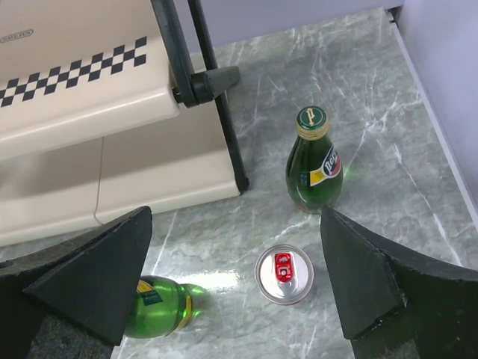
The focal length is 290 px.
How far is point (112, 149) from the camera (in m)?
0.505
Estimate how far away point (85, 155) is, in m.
0.513
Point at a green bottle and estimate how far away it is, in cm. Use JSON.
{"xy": [161, 310], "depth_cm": 30.9}
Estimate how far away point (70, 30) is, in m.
0.316
